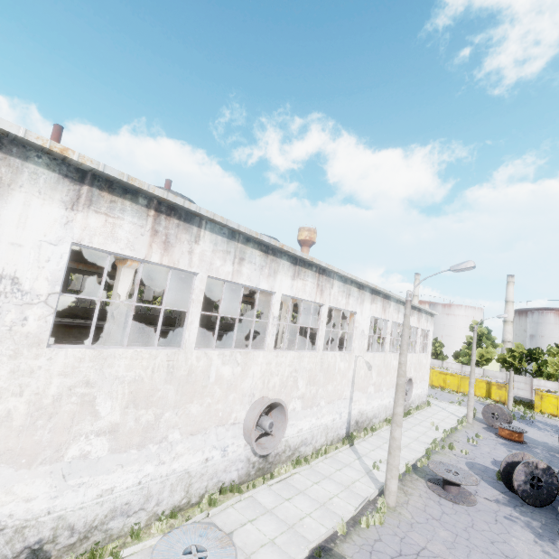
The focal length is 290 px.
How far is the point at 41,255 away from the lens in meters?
6.74

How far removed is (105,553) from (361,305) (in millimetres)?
16476

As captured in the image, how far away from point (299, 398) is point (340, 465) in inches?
160

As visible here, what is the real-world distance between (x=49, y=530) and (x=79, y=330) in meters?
19.1

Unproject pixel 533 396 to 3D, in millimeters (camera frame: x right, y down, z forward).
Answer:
(36636, 17003, 41975)

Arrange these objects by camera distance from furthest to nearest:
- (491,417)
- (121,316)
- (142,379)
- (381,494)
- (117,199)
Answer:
(491,417) → (381,494) → (121,316) → (142,379) → (117,199)

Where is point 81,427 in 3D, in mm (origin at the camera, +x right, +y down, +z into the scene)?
(-5142, 3854, 7404)

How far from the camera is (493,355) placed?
4581cm

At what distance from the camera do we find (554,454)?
2141 centimetres

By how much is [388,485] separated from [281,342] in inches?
344

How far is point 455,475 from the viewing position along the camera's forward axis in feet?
45.8

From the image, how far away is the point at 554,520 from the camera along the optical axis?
12640 mm

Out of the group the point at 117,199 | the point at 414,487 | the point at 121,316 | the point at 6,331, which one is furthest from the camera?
the point at 414,487

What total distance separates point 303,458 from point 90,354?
457 inches

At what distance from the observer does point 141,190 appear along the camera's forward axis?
8236 millimetres

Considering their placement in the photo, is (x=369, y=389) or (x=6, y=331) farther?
(x=369, y=389)

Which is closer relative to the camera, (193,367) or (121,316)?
(193,367)

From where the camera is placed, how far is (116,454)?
316 inches

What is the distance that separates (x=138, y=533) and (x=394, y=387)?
21.2 m

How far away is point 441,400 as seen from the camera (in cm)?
3490

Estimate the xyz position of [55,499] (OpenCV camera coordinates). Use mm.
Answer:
(-5537, 5451, 7013)

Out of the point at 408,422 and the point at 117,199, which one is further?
the point at 408,422

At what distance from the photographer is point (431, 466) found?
14088mm
